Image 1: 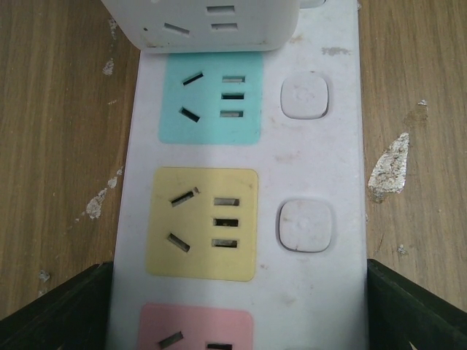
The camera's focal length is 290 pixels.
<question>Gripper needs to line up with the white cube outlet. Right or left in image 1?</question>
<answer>left</answer>
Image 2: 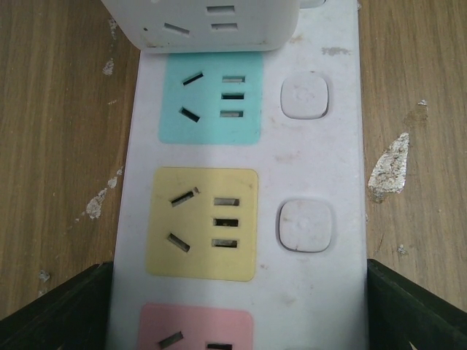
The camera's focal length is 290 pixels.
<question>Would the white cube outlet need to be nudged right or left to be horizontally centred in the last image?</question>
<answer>right</answer>
